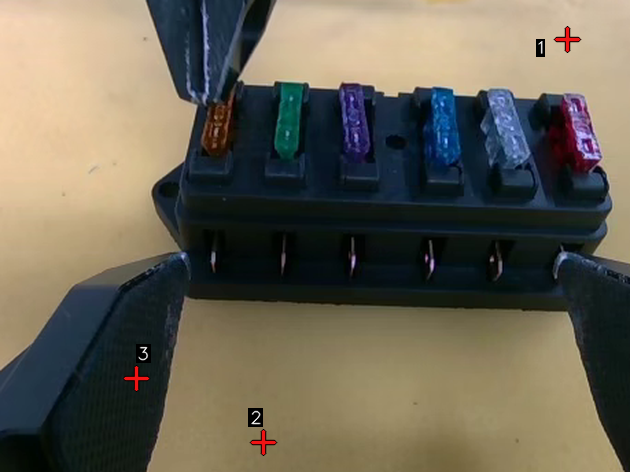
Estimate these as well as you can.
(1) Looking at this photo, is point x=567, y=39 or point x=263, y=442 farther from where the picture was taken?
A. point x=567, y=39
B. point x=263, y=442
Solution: A.
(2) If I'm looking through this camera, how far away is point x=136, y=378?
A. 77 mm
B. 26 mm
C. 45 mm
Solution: A.
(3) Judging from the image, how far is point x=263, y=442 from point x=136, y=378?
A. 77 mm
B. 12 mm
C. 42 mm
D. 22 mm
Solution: C.
